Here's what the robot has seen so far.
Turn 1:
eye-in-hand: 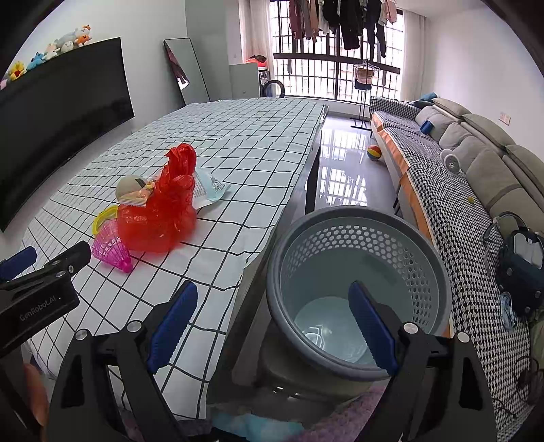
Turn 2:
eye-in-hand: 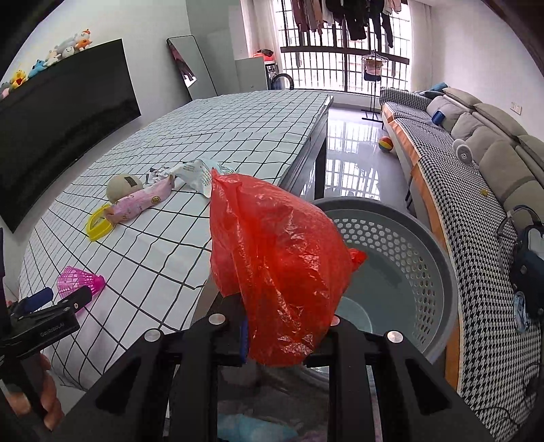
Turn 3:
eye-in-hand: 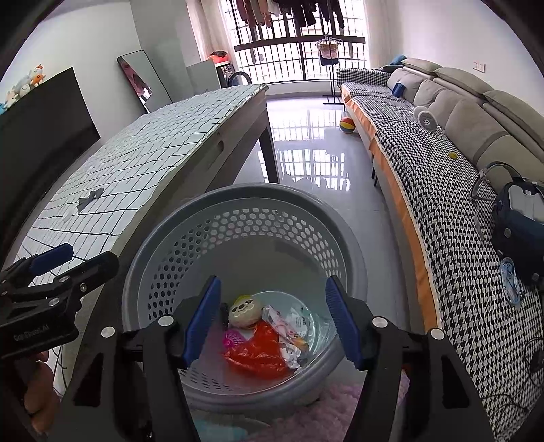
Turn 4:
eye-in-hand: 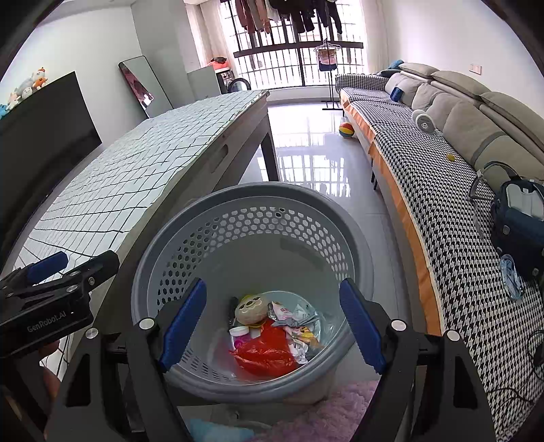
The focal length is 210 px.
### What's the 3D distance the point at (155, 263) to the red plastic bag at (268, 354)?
about 21.1 cm

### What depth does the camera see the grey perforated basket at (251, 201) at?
about 30.0 cm

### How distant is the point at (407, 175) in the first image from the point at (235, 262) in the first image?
about 120.2 cm

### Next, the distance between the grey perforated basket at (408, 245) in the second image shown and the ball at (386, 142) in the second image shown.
about 204.2 cm

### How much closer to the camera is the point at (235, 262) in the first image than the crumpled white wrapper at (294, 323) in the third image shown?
11.4 cm

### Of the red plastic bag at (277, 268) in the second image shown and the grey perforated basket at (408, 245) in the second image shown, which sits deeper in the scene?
the grey perforated basket

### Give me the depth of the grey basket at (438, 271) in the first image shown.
about 23.5 cm

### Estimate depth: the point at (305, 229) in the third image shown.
about 27.1 cm

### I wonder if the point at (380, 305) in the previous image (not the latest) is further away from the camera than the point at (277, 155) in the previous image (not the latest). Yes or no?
no

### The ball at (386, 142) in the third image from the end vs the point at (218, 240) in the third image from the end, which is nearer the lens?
the point at (218, 240) in the third image from the end

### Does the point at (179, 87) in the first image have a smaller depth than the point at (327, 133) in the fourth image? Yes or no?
yes

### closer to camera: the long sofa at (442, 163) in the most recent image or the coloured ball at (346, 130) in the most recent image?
the long sofa

